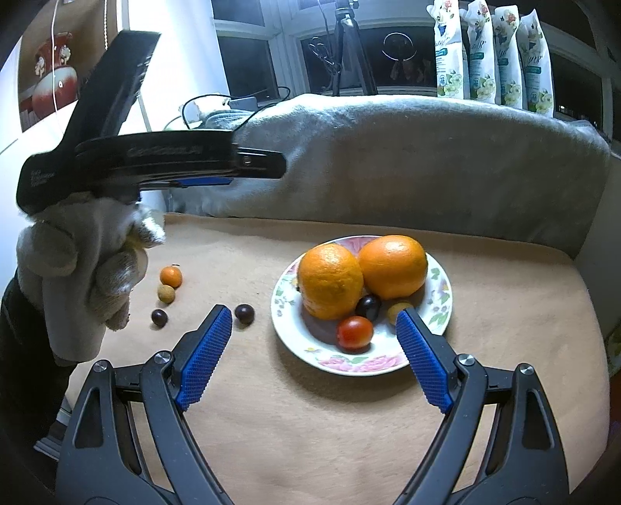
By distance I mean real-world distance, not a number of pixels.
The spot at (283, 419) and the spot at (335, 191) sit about 27 cm from each other.
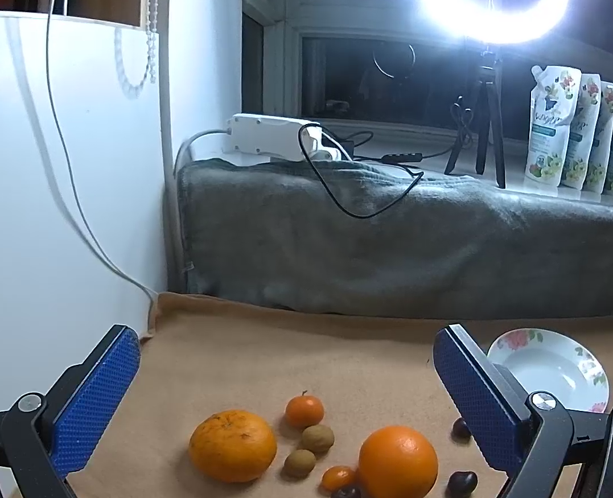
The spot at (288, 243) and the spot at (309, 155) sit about 11 cm from each other.
